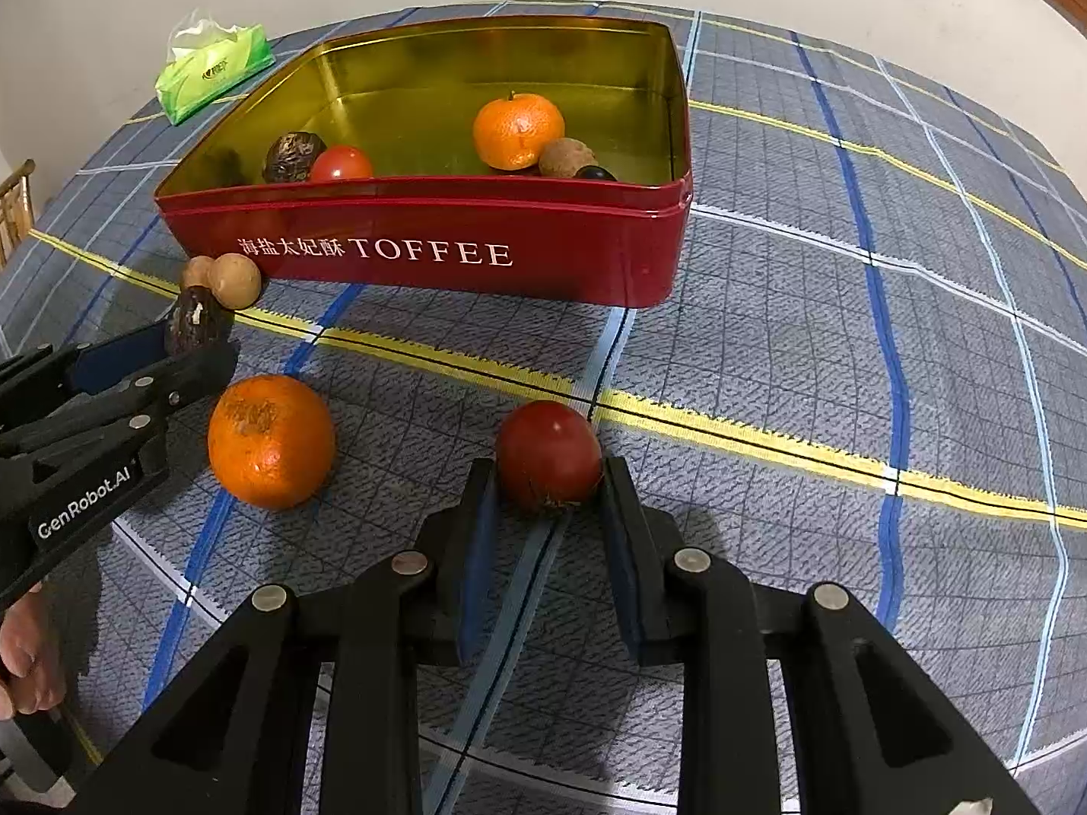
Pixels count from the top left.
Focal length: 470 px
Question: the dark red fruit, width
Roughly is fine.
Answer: Measured across, the dark red fruit comes to 1 inch.

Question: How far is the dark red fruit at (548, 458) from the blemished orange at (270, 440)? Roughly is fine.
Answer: distance from the dark red fruit to the blemished orange is roughly 3 inches

